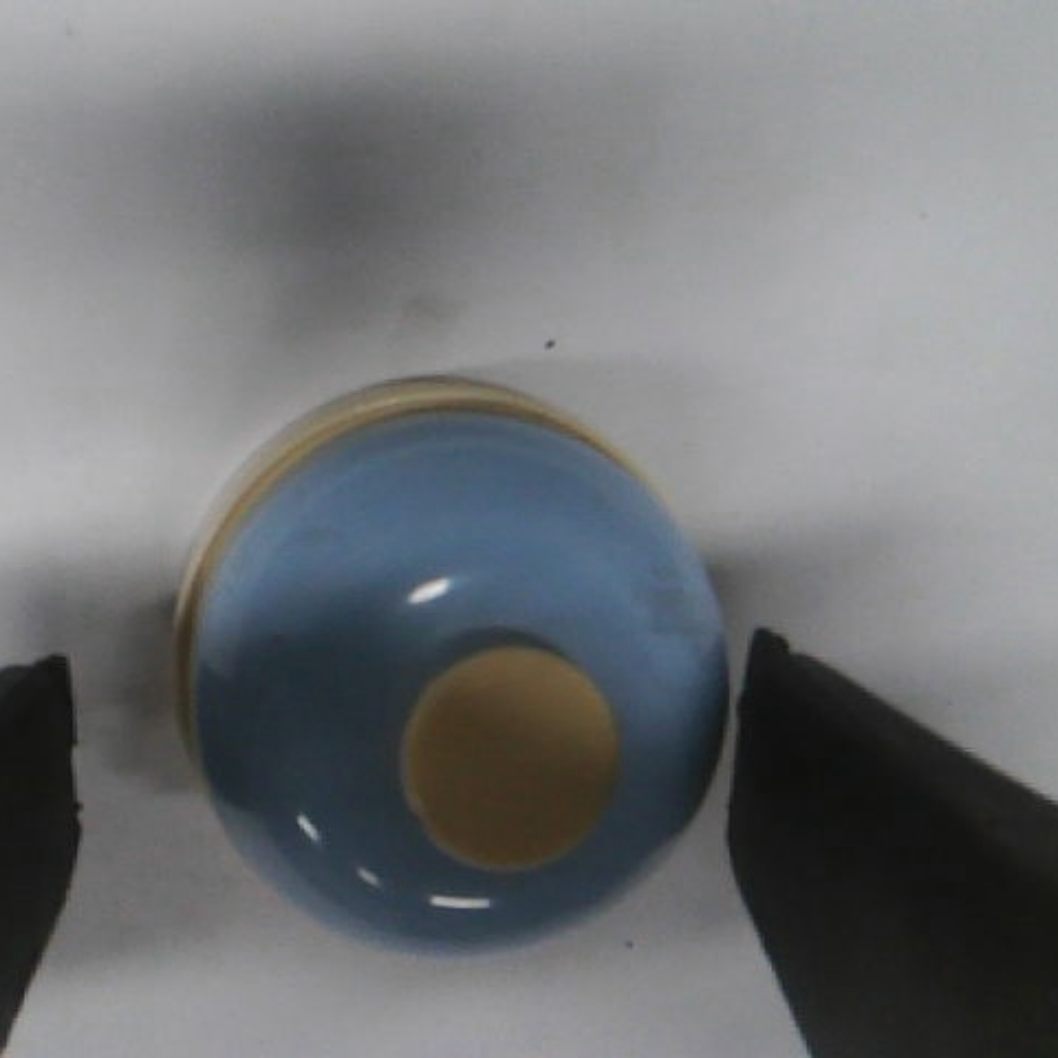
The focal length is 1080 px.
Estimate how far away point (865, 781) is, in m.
0.09
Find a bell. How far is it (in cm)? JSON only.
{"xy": [457, 695], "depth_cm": 9.7}
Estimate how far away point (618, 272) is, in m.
0.14
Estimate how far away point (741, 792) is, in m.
0.11
